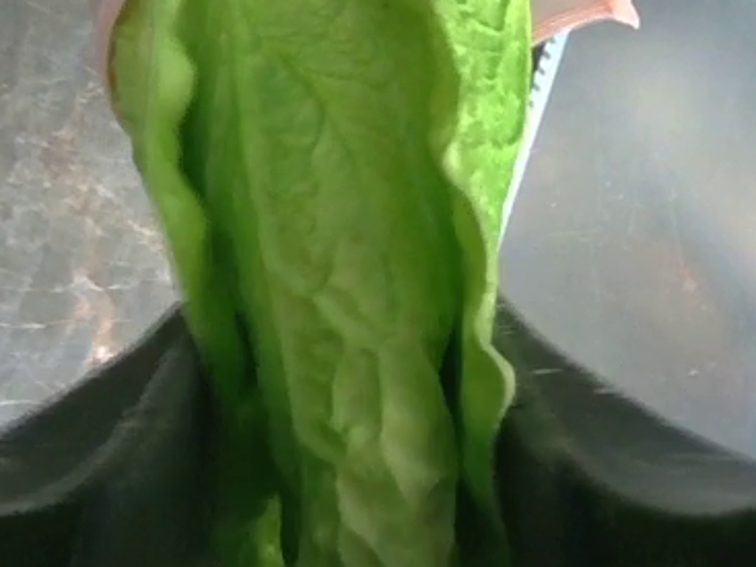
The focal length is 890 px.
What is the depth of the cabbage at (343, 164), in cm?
10.6
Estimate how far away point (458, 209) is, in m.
0.097
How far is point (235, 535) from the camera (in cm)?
10.6
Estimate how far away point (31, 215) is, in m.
0.319
